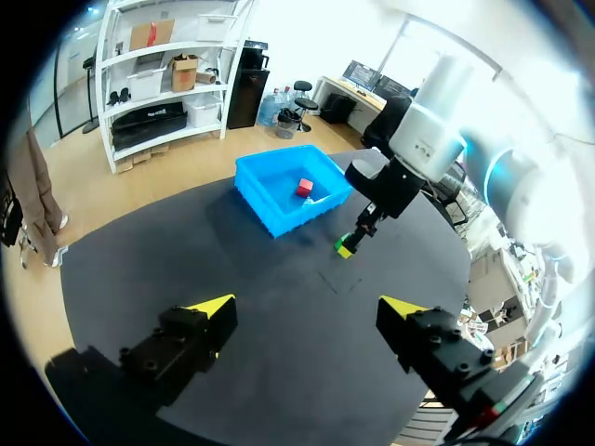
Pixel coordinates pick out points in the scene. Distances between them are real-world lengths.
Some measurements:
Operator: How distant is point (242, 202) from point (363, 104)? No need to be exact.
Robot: ~3.03 m
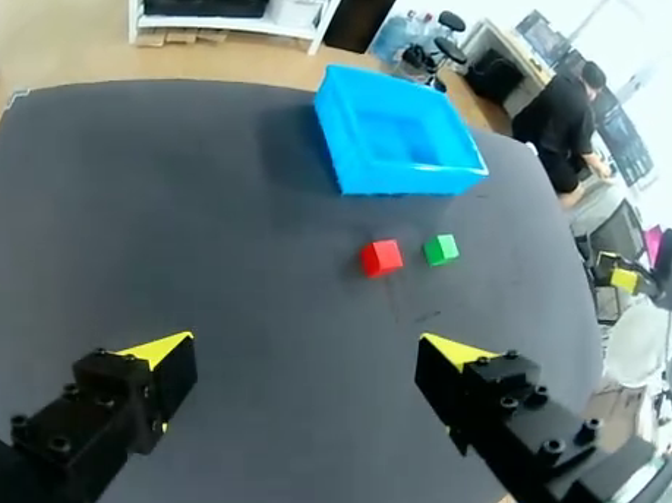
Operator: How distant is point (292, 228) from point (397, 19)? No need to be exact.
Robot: ~2.12 m
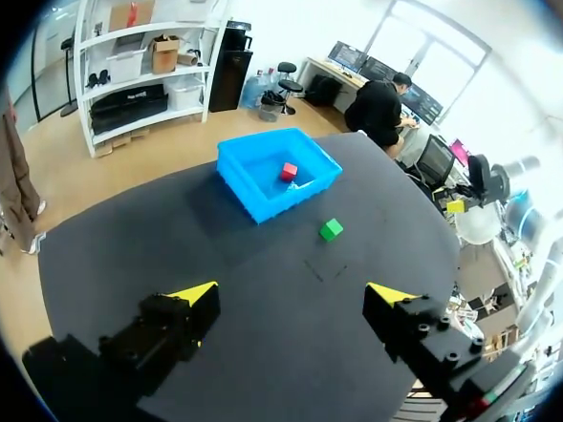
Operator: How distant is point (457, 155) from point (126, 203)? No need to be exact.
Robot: ~3.14 m
